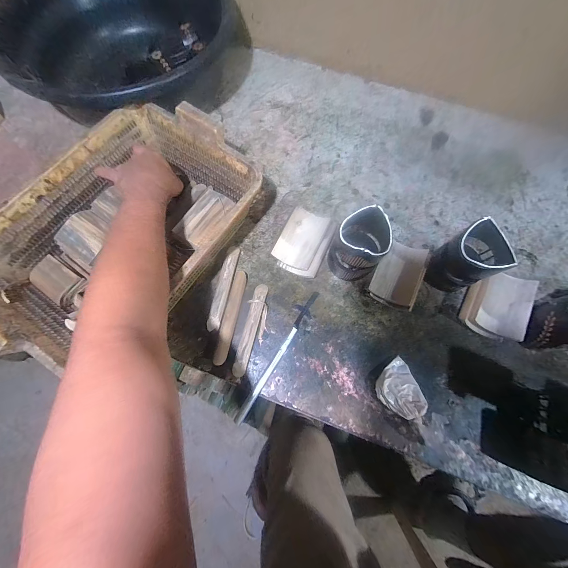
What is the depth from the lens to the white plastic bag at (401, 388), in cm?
40.5
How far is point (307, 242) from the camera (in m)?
0.459
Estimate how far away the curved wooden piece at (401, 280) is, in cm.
45.8
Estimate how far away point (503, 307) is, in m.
0.422
